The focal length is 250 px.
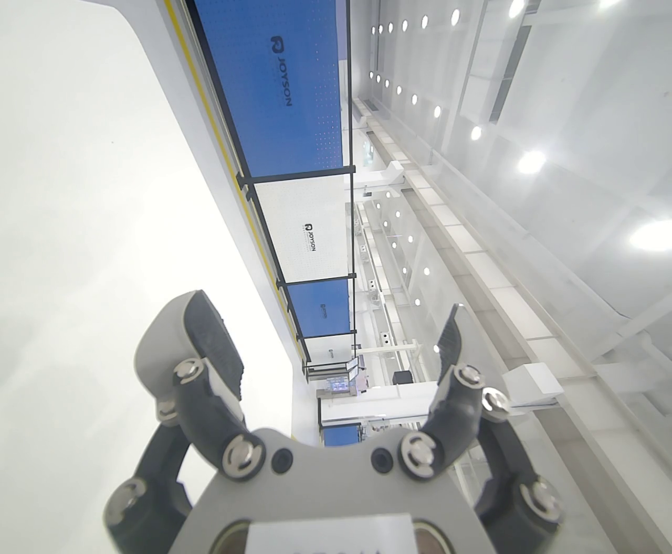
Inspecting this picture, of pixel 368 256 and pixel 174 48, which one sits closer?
pixel 174 48

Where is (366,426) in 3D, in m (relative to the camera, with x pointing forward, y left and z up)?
(4.707, -0.670, -2.653)

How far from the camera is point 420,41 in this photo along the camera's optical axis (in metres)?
5.217

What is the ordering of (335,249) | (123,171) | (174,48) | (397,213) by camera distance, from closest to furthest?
(123,171)
(174,48)
(335,249)
(397,213)

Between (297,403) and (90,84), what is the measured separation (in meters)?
3.723

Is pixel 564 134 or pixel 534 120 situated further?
pixel 534 120

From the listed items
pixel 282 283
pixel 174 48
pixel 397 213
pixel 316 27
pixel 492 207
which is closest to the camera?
pixel 174 48

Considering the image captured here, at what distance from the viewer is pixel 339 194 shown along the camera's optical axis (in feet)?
7.160

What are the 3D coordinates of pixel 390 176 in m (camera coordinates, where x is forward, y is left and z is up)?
(5.821, -1.444, 2.857)

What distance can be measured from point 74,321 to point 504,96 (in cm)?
566.9

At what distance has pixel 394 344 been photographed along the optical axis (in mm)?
6039

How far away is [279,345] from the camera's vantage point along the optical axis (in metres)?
0.800

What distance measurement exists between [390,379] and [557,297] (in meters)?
3.557

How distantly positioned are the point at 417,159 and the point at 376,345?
4822mm

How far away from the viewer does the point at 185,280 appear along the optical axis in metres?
0.340

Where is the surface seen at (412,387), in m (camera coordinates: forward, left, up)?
(4.640, -1.565, -1.855)

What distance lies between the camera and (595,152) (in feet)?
8.663

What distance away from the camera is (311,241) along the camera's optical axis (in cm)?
250.3

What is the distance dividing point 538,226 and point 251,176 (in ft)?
13.167

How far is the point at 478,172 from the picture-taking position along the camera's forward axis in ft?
14.440

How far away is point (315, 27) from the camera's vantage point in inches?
58.70

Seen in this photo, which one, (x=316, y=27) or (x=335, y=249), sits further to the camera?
(x=335, y=249)

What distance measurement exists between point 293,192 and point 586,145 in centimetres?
353.6
